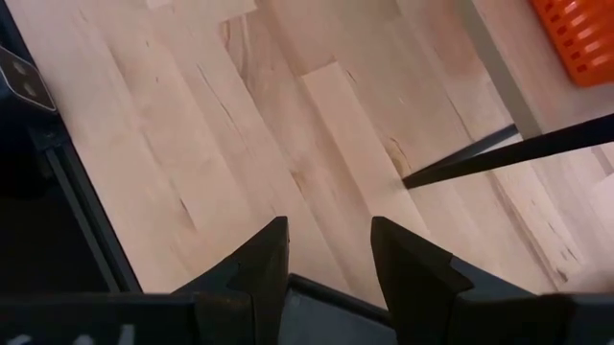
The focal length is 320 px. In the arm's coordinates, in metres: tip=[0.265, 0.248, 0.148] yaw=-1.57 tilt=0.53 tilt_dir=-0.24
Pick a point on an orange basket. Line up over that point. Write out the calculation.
Orange basket: at (577, 19)
Where the gripper would land: (289, 224)
Offset right in the picture ≈ 0.123 m
Offset up in the picture ≈ 0.098 m
Picture right, in the arm's axes = (cos(yaw), sin(yaw)) = (cos(-1.57), sin(-1.57)) = (0.001, -1.000)
Picture up, in the arm's axes = (-sin(yaw), cos(yaw)) = (1.000, 0.001)
Move = offset right × picture right + offset up × picture up = 0.123 × (0.001, -1.000) + 0.098 × (1.000, 0.001) = (0.098, -0.123) m
Goal = tip + move = (0.265, 0.248) + (0.098, -0.123) = (0.363, 0.125) m
Length of the move = √(0.098² + (-0.123)²) = 0.157 m
Lined up before the move (within 0.02 m)? 0.157 ≥ 0.02, so no
